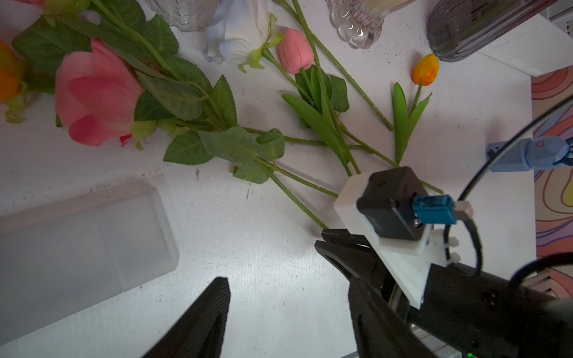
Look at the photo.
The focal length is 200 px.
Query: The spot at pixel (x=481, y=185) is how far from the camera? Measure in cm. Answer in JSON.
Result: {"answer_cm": 41}
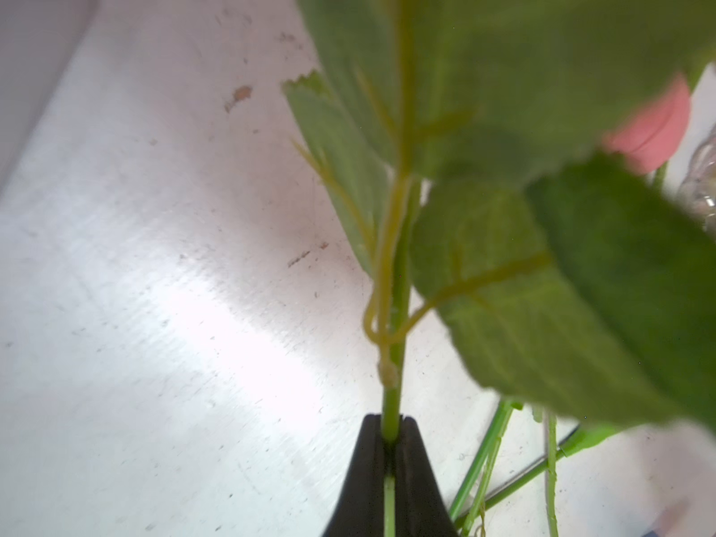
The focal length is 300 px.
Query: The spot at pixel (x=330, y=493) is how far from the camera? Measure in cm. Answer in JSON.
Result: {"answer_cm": 17}
